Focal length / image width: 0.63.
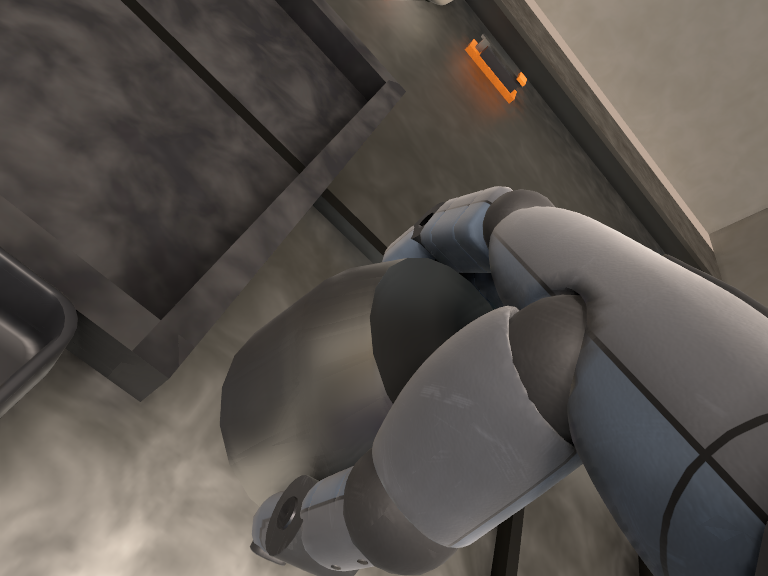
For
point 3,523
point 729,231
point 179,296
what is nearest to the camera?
point 3,523

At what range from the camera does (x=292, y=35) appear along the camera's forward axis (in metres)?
0.568

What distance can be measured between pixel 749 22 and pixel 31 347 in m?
7.367

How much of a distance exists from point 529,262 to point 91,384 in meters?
0.298

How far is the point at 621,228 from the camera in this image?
4.086 feet

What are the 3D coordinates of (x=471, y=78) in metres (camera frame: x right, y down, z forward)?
(0.178, -0.425, 0.992)

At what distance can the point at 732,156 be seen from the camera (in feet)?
20.882

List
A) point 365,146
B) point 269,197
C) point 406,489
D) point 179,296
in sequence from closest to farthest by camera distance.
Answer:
point 406,489 < point 179,296 < point 269,197 < point 365,146

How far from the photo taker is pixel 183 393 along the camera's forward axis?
0.330 meters

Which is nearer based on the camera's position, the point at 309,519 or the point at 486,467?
the point at 486,467

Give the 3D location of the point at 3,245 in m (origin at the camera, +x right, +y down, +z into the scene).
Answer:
(-0.194, -0.022, 0.250)

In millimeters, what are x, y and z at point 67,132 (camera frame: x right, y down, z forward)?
(-218, -107, 336)

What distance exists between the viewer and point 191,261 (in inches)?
14.05

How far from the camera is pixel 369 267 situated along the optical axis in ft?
0.428

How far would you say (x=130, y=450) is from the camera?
0.968 ft

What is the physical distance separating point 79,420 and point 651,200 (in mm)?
1474

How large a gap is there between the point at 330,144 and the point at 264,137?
0.062 meters

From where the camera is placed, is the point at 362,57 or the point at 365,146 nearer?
the point at 362,57

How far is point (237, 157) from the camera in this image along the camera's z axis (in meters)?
0.430

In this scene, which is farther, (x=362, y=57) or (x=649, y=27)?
(x=649, y=27)

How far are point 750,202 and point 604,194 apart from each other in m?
7.014

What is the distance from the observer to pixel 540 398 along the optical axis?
6.9 cm

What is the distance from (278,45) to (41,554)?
50.2 centimetres
